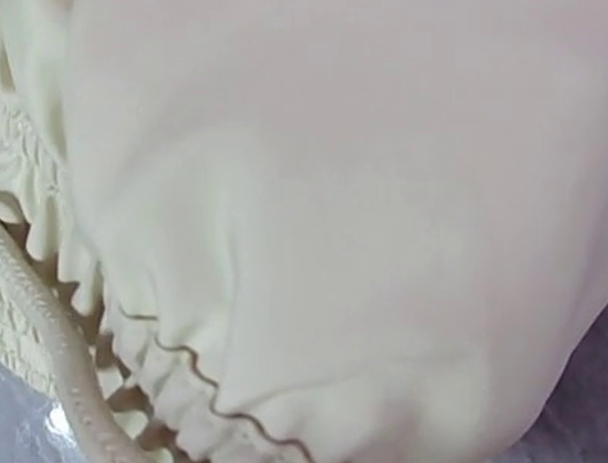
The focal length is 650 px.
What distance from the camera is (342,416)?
67 millimetres

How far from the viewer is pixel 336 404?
0.067 m

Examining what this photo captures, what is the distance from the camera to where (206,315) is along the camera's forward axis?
0.073m

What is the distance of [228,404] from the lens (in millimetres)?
69

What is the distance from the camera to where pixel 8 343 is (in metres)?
0.156

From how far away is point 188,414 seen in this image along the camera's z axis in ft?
0.232

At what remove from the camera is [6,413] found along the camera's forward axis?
17.2 cm

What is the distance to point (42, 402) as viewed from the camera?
0.168 metres
